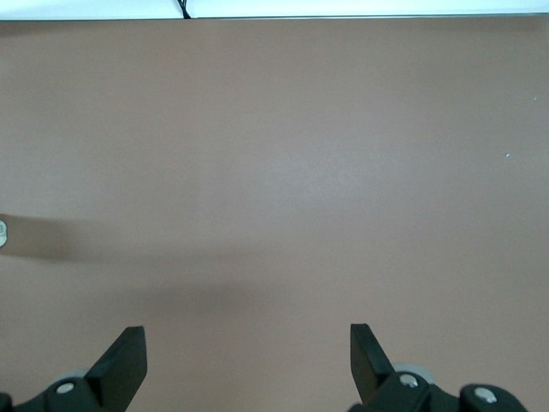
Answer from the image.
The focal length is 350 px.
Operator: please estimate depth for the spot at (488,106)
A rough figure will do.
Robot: Roughly 0.65 m.
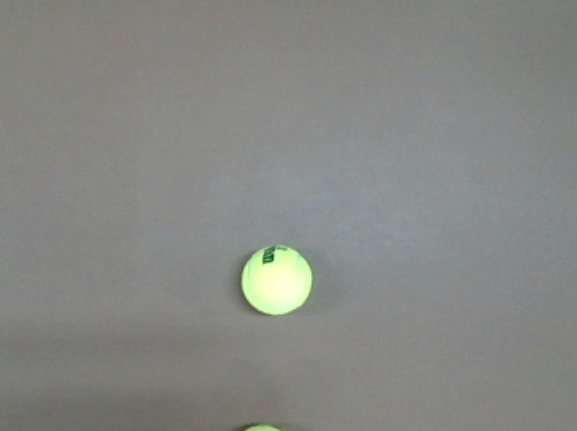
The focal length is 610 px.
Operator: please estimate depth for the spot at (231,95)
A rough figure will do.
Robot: Roughly 0.63 m.
